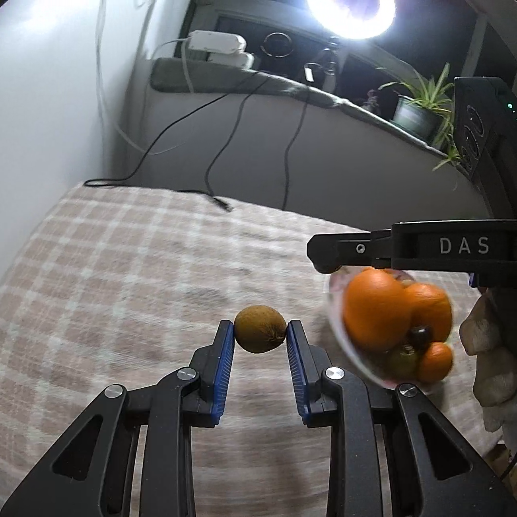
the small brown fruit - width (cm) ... 2.5
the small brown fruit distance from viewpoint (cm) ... 11.3
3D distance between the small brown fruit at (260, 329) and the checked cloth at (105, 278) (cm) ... 16.4
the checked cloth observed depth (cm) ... 19.3
